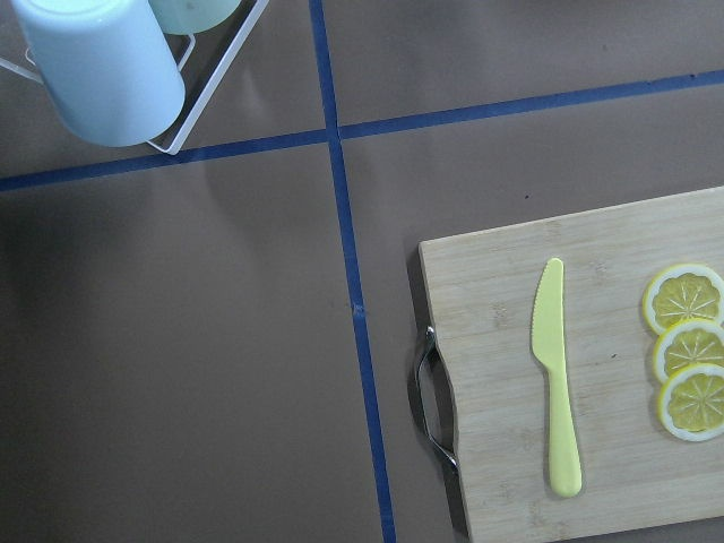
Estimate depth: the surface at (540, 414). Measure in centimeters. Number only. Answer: 39.0
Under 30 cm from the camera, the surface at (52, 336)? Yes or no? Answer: no
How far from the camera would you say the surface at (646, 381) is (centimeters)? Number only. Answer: 38.5
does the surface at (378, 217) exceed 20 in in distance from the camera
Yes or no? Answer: no
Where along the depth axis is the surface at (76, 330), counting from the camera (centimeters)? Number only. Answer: 40.8
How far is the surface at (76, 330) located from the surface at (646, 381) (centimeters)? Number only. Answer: 43.2
